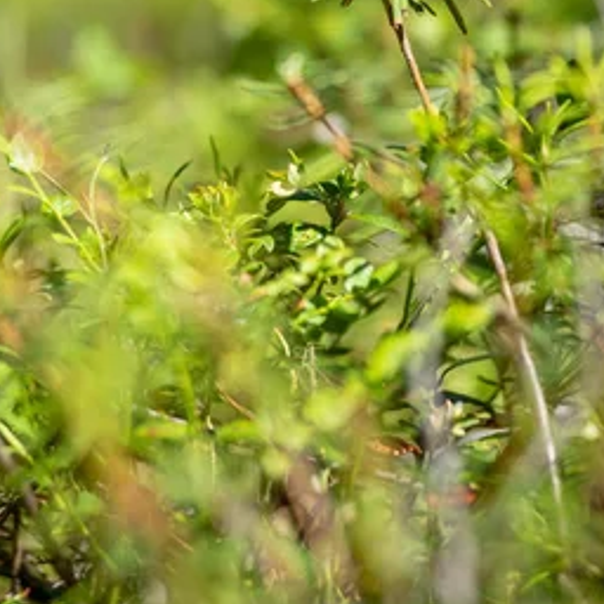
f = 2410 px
the camera and the bare branch @ <529, 371> more than 800 millimeters apart? Answer yes or no. -> No.
the camera and point <133, 192> more than 490 millimeters apart? Answer yes or no. -> Yes.
the camera and point <447, 286> more than 400 millimeters apart? Answer yes or no. -> Yes.
the camera and point <197, 314> more than 1200 millimeters apart? Answer yes or no. -> No.
the camera and point <539, 121> more than 1000 millimeters apart? Answer yes or no. -> No.
I need the actual distance from point <133, 192> to the bare branch @ <529, 371>, not the on-screen one. -> Around 116 millimeters.
